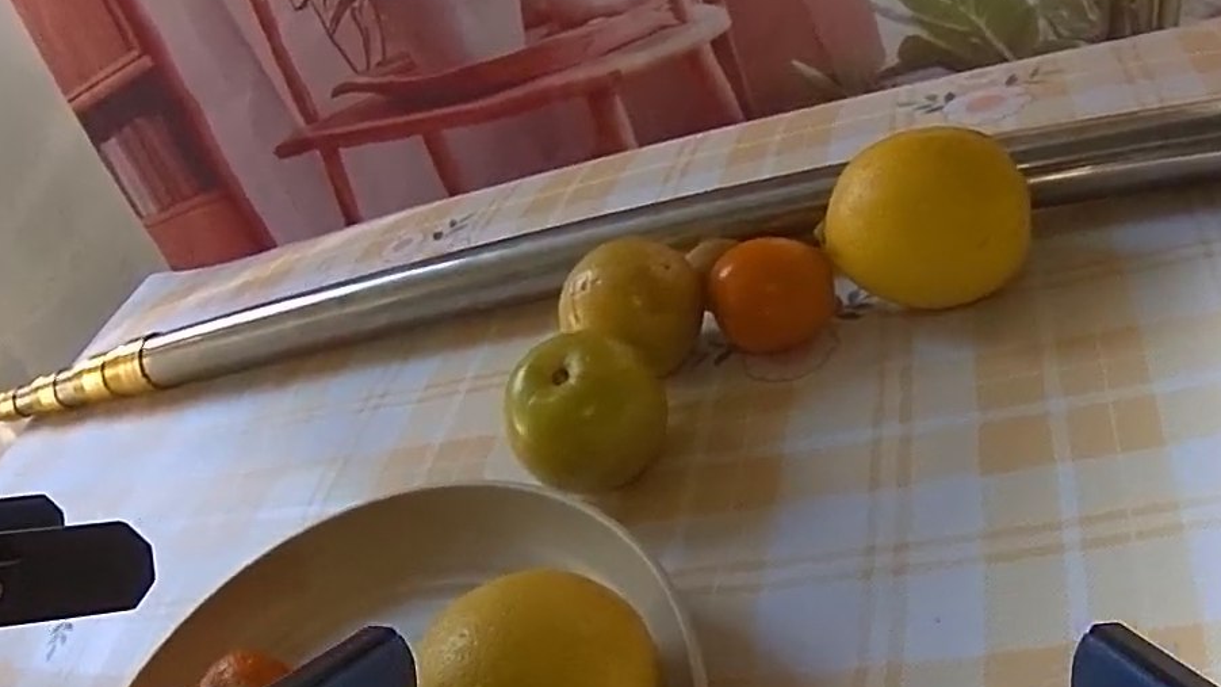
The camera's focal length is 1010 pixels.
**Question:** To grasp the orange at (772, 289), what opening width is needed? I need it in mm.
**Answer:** 39 millimetres.

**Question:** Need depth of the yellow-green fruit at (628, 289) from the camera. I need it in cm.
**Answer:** 31.0 centimetres.

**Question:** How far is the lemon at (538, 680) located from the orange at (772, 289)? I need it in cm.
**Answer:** 15.8 centimetres.

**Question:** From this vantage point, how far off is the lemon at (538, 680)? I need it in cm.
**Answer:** 18.6 centimetres.

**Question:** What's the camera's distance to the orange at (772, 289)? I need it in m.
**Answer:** 0.309 metres.

